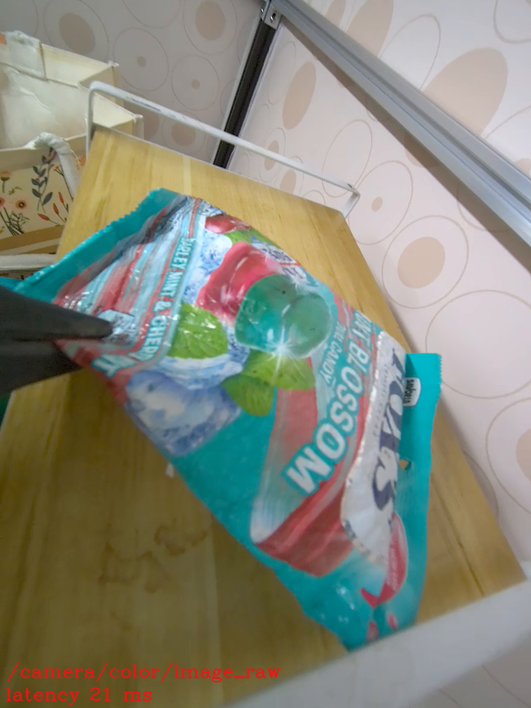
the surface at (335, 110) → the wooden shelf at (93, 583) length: 61 centimeters
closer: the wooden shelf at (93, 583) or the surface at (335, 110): the wooden shelf at (93, 583)
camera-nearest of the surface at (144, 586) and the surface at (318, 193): the surface at (144, 586)
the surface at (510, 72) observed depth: 25 centimeters
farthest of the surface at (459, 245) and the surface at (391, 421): the surface at (459, 245)
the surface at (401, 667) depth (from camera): 8 centimeters
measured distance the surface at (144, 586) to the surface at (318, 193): 54 centimeters
